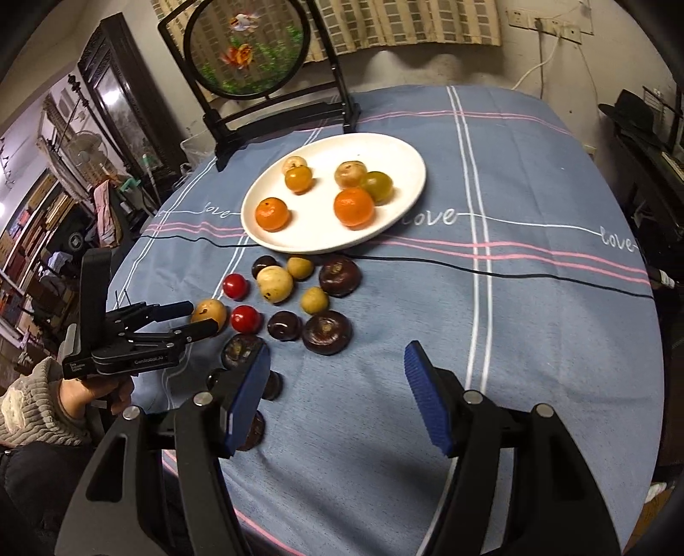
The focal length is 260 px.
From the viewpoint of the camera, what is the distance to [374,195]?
0.30 meters

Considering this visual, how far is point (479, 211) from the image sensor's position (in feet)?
0.84

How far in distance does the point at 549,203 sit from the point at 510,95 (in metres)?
0.39

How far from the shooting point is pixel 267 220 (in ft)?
1.05

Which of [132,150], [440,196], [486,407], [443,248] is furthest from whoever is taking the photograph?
[132,150]

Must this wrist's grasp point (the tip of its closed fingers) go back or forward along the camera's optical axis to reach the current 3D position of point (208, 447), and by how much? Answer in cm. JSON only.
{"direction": "back", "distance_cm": 7.7}

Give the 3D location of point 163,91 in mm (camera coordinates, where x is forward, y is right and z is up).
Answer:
(1052, -1105, 1187)

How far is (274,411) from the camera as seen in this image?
209mm

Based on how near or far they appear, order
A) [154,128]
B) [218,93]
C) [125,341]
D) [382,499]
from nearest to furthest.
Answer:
[382,499], [125,341], [218,93], [154,128]

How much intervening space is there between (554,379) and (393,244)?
0.21m

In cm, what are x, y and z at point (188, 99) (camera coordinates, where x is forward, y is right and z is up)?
(113.3, -92.1, 110.0)

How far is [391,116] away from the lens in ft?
1.45

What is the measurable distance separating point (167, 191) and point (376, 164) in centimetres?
171.7

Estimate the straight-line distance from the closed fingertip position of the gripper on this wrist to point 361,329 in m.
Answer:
0.11

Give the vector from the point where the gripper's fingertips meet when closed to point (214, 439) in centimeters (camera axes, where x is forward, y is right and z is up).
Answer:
(-6.9, -3.7, -1.0)

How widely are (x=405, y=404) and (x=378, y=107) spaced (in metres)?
0.58

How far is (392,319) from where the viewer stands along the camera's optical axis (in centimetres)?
22.8

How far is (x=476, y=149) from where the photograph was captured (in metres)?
0.31

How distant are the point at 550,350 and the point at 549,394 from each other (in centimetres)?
3.7

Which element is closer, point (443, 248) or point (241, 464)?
point (241, 464)

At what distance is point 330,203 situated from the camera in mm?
343

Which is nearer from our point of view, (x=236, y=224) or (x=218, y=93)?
(x=236, y=224)

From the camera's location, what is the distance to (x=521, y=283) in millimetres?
198

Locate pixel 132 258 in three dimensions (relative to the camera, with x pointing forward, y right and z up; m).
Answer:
(0.465, -0.474, 0.049)

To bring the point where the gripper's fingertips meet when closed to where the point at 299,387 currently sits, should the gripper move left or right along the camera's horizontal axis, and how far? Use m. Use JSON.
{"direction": "left", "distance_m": 0.036}

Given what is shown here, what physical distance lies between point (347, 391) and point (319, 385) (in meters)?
0.03

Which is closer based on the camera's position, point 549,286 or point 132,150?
point 549,286
